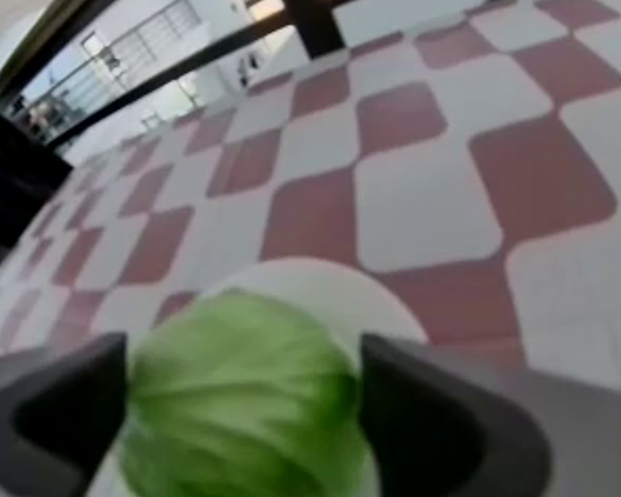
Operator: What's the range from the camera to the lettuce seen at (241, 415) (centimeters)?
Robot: ~8 cm
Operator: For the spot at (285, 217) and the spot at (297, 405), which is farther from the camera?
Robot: the spot at (285, 217)
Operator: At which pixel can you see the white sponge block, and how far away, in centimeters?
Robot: The camera can't see the white sponge block from here.
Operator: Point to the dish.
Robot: (283, 289)
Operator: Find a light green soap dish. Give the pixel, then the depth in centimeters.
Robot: I don't see the light green soap dish anywhere in the frame.
